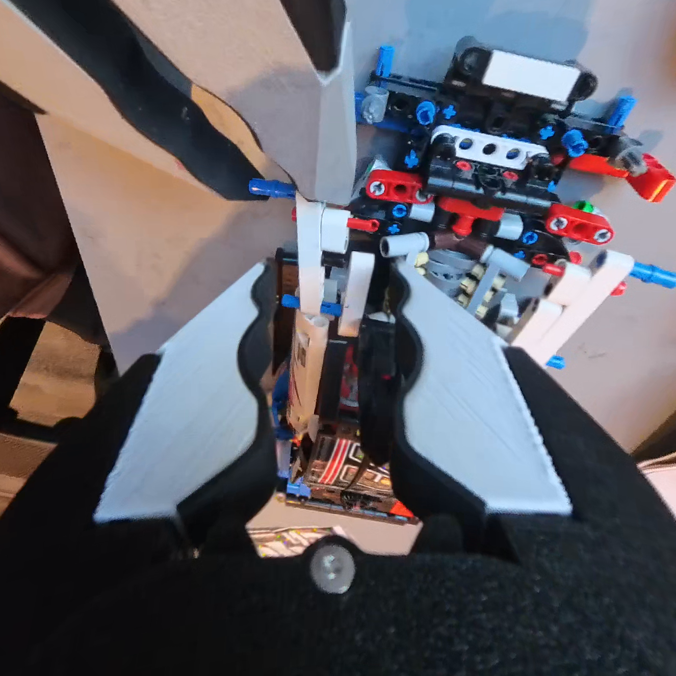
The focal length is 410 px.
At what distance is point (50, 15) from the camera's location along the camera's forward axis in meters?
0.065

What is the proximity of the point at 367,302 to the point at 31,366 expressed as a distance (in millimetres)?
1824

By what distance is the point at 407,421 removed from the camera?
0.078 meters

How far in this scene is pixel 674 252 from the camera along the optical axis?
17.2 cm

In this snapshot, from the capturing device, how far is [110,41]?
76mm

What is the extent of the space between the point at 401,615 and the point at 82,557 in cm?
4.3

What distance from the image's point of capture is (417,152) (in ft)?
0.439

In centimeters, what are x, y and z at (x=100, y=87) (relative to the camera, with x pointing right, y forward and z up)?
(-4.7, 7.7, 5.0)

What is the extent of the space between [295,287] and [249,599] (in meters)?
0.145

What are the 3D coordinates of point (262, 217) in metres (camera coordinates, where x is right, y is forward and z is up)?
(-0.035, 0.185, 0.057)

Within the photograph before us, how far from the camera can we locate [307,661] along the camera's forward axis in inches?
1.85

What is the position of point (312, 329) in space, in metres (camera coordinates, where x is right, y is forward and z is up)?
(-0.010, 0.166, 0.005)

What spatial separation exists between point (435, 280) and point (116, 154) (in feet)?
0.474

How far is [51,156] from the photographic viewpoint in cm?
17.4

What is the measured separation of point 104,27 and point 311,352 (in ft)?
0.405

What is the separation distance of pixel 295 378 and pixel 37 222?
0.680ft

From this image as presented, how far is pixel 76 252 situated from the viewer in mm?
333

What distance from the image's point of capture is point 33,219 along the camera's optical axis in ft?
0.830
